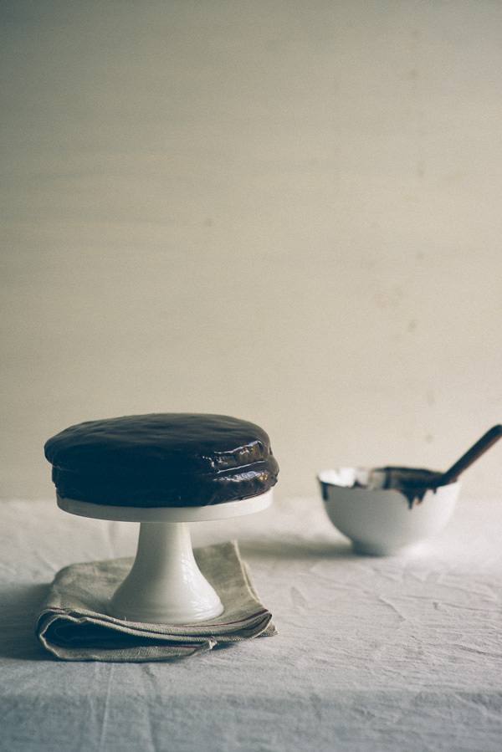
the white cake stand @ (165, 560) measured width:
18.6 cm.
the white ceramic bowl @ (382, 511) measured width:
14.0 cm.
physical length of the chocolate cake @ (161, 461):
20.0 cm.
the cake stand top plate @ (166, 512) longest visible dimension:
18.5 cm.
